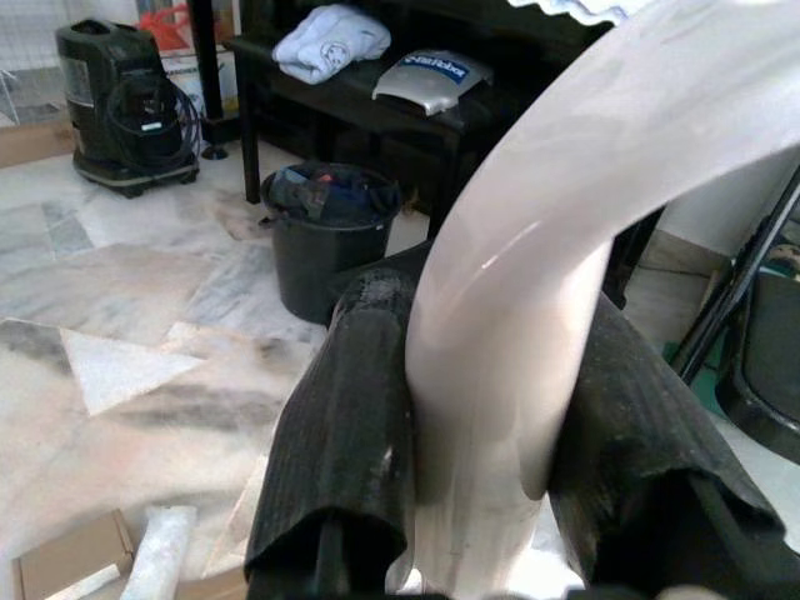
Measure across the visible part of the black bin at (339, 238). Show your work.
True span: about 23.7 cm
Opposite edges: (274, 251), (391, 229)
Span in pixels = sqrt((391 - 274)^2 + (251 - 229)^2) = 119 px
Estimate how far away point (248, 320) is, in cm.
106.3
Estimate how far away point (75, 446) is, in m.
0.807
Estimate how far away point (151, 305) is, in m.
1.062
